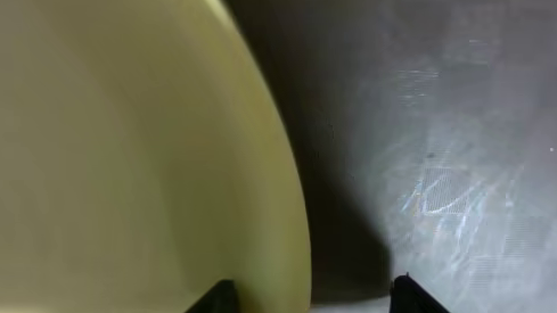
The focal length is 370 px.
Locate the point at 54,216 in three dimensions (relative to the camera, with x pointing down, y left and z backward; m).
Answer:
(0.015, 0.055, -0.094)

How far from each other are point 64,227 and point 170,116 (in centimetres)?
4.0

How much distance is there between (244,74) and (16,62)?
49mm

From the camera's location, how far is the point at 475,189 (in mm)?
89

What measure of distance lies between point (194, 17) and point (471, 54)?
0.06 metres

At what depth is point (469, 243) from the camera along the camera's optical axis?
3.66 inches

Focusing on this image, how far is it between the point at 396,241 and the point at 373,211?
0.44 inches

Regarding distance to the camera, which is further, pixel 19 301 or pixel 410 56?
pixel 19 301

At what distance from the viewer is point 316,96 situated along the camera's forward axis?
83 mm

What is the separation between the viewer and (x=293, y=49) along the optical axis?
0.263ft

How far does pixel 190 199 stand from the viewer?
9.1cm

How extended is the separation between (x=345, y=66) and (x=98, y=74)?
0.177ft

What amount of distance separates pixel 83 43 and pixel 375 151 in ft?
0.22

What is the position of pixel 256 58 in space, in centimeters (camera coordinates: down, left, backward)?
(-2.1, 0.4, -8.1)

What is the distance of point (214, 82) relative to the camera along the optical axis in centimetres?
8.3

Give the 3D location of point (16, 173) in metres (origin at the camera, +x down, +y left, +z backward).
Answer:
(0.004, 0.062, -0.092)

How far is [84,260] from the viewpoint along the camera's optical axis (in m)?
0.10

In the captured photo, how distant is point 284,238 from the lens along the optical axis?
0.301ft

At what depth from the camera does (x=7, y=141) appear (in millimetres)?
90
